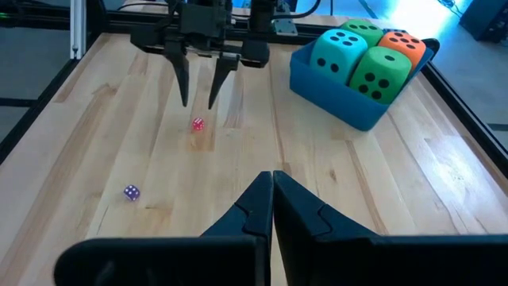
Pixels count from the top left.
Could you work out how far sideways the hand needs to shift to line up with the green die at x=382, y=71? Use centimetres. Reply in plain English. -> Compared with the fingertips, the green die at x=382, y=71 sits off to the side by 20.3 centimetres right.
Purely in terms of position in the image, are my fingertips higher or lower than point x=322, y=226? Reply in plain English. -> The fingertips are higher in the image.
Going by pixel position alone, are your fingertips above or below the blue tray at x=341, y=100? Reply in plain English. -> The fingertips appear below the blue tray at x=341, y=100 in the frame.
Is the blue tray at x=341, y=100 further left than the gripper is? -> no
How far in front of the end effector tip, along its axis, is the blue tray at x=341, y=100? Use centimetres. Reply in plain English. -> Moving straight along its axis, the tool tip reaches the level of the blue tray at x=341, y=100 after 32.8 centimetres.
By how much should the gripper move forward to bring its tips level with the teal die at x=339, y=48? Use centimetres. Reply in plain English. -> The fingertips would come level with the teal die at x=339, y=48 after a forward move of 38.0 centimetres.
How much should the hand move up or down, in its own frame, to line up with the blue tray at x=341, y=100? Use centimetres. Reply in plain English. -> For the arm to point straight at the blue tray at x=341, y=100, its up/down shift in the tool frame is 3.0 centimetres down.
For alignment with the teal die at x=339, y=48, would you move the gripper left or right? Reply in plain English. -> To center on the teal die at x=339, y=48, the arm must translate right.
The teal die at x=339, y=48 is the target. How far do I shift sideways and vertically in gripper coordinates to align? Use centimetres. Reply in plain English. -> To center the teal die at x=339, y=48 on the tool axis, the gripper moves 13.9 centimetres right and 4.9 centimetres up.
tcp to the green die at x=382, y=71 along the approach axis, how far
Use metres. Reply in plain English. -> Measured along the approach axis, the fingertips are short of the green die at x=382, y=71 by 0.345 metres.
